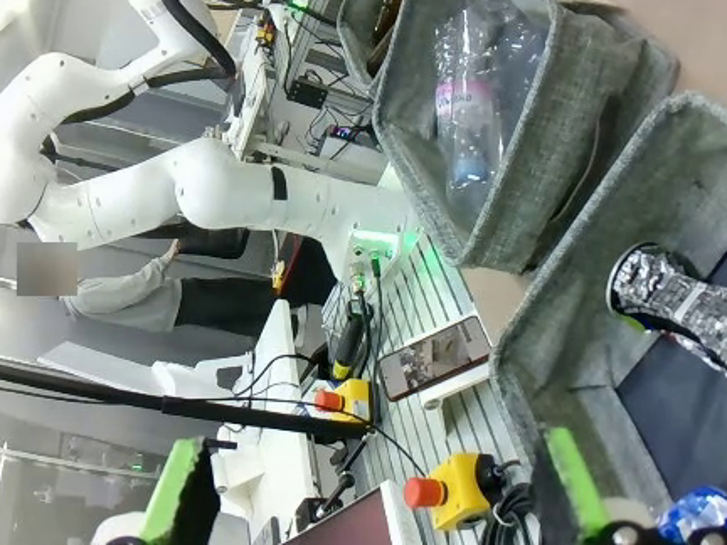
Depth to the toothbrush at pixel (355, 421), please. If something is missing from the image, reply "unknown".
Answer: unknown
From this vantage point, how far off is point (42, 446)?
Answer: 286.5 cm
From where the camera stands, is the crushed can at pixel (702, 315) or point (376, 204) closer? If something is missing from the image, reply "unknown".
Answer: The crushed can at pixel (702, 315)
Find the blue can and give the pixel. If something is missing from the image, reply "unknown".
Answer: (697, 513)
